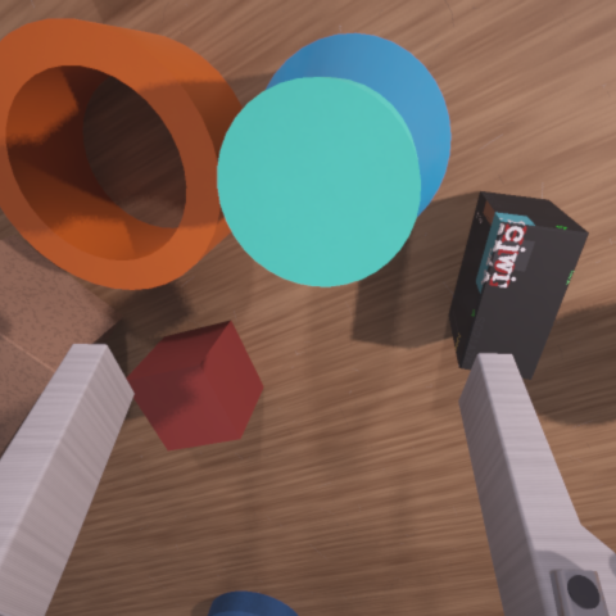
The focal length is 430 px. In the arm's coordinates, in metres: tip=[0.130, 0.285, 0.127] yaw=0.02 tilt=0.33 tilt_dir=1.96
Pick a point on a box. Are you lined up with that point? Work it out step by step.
Box: at (512, 279)
Where the gripper would land: (347, 228)
Error right in the image: about 0.070 m
Error up in the image: about 0.000 m
Image right, in the arm's axes = (cos(yaw), sin(yaw)) = (cos(0.02), sin(0.02)) = (1.000, 0.020)
Image up, in the arm's axes = (-sin(yaw), cos(yaw)) = (-0.020, 1.000)
Move = error right * image right + error up * image up = 0.070 * (1.000, 0.020) + 0.000 * (-0.020, 1.000) = (0.070, 0.001) m
New position = tip + move = (0.130, 0.285) + (0.070, 0.001) = (0.200, 0.286) m
Distance to move = sqrt(0.070^2 + 0.001^2) = 0.070 m
Lined up (within 0.02 m)? 0.070 >= 0.02, so no
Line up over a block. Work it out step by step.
Block: at (198, 386)
Where the gripper would land: (347, 228)
Error right in the image: about -0.070 m
Error up in the image: about -0.075 m
Image right, in the arm's axes = (cos(yaw), sin(yaw)) = (cos(0.02), sin(0.02)) = (1.000, 0.020)
Image up, in the arm's axes = (-sin(yaw), cos(yaw)) = (-0.020, 1.000)
Move = error right * image right + error up * image up = -0.070 * (1.000, 0.020) + (-0.075) * (-0.020, 1.000) = (-0.069, -0.076) m
New position = tip + move = (0.130, 0.285) + (-0.069, -0.076) = (0.061, 0.209) m
Distance to move = sqrt((-0.069)^2 + (-0.076)^2) = 0.103 m
Lined up before moving (within 0.02 m)? 0.103 >= 0.02, so no
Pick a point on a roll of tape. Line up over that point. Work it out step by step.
Roll of tape: at (54, 162)
Where the gripper would land: (347, 228)
Error right in the image: about -0.135 m
Error up in the image: about 0.031 m
Image right, in the arm's axes = (cos(yaw), sin(yaw)) = (cos(0.02), sin(0.02)) = (1.000, 0.020)
Image up, in the arm's axes = (-sin(yaw), cos(yaw)) = (-0.020, 1.000)
Move = error right * image right + error up * image up = -0.135 * (1.000, 0.020) + 0.031 * (-0.020, 1.000) = (-0.136, 0.028) m
New position = tip + move = (0.130, 0.285) + (-0.136, 0.028) = (-0.006, 0.313) m
Distance to move = sqrt((-0.136)^2 + 0.028^2) = 0.139 m
Lined up before moving (within 0.02 m)? 0.139 >= 0.02, so no
